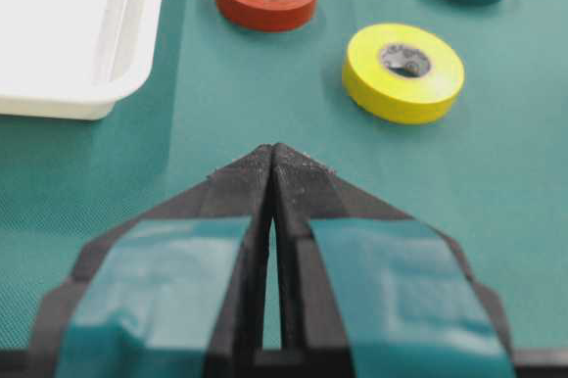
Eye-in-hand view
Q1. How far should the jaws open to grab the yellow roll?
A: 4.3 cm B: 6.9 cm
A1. B: 6.9 cm

